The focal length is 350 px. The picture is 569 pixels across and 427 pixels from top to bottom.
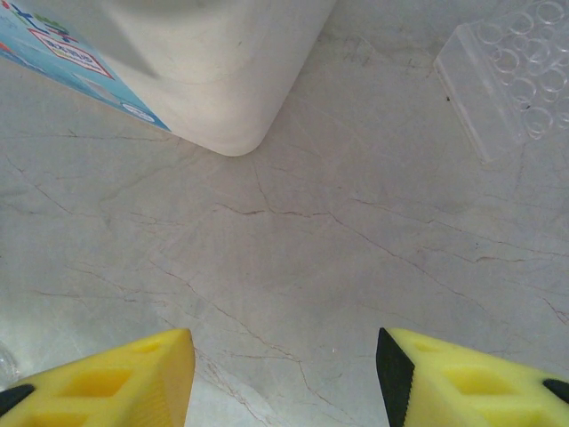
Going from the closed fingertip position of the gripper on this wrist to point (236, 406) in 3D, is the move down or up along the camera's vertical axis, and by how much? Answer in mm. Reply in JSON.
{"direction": "down", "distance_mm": 70}

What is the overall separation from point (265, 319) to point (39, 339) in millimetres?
130

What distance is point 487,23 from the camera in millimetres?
197

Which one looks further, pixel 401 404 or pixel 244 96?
pixel 244 96

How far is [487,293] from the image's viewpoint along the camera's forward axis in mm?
200

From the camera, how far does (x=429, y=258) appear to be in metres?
0.204

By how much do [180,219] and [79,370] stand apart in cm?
14.7

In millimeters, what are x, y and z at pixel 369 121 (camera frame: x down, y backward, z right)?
(-59, -221, 57)

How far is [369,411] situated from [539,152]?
187mm

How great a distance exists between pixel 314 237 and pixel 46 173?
17.2cm

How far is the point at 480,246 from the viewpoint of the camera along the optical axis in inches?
8.08

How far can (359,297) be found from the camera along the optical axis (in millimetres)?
201

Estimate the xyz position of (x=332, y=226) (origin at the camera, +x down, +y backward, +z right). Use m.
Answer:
(0.007, -0.209, 0.031)

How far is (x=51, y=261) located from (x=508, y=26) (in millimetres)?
302

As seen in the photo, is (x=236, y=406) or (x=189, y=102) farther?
(x=236, y=406)

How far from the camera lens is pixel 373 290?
0.661 ft

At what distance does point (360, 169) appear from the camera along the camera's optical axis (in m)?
0.215

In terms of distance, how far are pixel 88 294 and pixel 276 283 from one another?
11.1cm

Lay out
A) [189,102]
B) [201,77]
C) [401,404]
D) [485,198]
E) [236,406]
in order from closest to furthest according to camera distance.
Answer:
1. [401,404]
2. [201,77]
3. [189,102]
4. [236,406]
5. [485,198]

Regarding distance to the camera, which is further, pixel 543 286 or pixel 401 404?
pixel 543 286

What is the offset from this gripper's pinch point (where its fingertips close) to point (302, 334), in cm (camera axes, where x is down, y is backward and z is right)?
(3.2, -10.5, 1.1)

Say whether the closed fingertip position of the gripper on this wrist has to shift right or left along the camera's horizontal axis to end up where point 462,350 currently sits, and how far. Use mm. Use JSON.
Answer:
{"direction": "right", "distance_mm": 38}

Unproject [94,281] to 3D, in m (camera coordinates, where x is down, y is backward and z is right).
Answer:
(0.039, -0.205, -0.110)

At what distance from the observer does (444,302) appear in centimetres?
20.0

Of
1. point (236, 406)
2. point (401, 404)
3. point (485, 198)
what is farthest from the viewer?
point (485, 198)

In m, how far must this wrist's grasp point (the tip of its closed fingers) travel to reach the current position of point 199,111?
0.100

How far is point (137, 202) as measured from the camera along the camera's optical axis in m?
0.214
